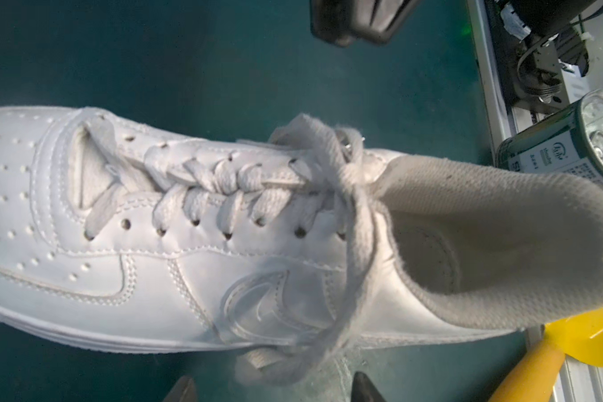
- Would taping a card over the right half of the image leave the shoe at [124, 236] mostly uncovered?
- yes
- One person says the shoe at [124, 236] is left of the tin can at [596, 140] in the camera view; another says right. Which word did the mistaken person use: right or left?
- right
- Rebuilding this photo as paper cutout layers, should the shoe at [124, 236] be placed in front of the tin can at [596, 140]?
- yes
